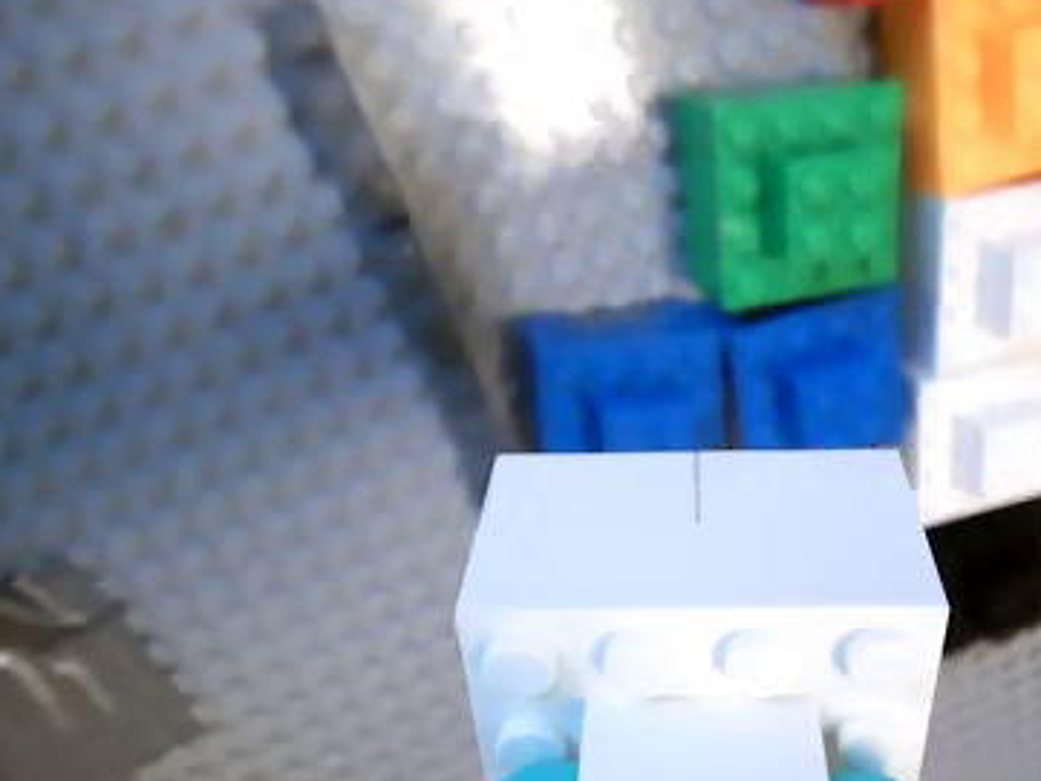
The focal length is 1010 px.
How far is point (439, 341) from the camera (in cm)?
16.8
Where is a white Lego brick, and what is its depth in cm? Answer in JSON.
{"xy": [1002, 278], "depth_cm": 16.4}
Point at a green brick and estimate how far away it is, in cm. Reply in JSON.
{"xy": [791, 174], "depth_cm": 14.2}
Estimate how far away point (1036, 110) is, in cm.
14.8
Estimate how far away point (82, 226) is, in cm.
14.6
